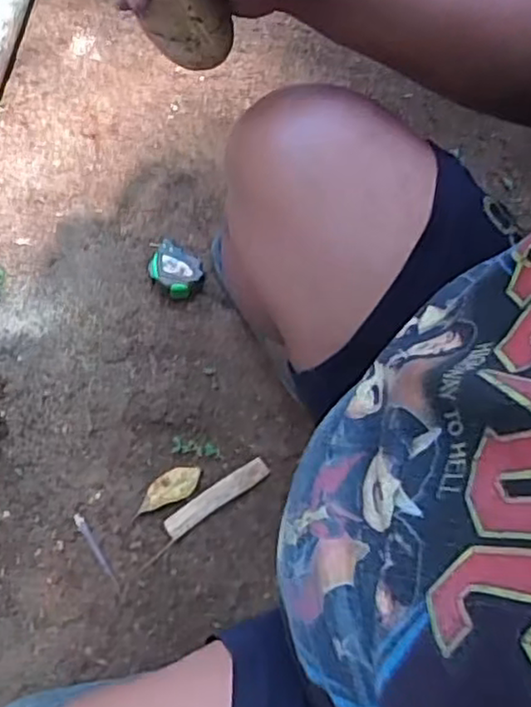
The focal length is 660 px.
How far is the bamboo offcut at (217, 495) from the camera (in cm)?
82.7
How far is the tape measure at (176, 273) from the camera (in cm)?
94.0
